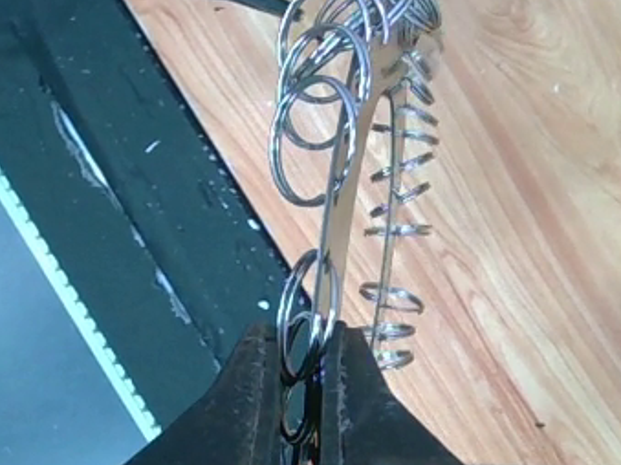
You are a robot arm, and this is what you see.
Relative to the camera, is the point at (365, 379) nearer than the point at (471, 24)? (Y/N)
Y.
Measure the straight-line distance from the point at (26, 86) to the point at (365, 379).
About 15.4 inches, straight-line.
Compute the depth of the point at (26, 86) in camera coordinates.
Estimated at 17.5 inches.
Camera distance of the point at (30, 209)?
It's roughly 17.9 inches from the lens.
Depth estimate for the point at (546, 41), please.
That's 14.5 inches.
